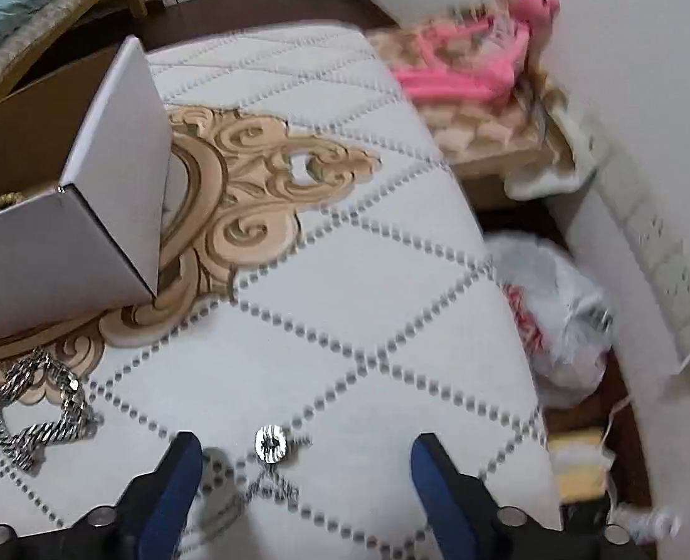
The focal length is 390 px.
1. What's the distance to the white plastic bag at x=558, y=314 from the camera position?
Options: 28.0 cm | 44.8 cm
44.8 cm
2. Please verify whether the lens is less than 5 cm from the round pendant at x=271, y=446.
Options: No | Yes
No
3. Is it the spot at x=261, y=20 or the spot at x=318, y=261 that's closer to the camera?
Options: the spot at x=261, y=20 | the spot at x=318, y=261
the spot at x=318, y=261
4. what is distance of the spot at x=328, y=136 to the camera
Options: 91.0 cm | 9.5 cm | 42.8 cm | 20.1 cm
20.1 cm
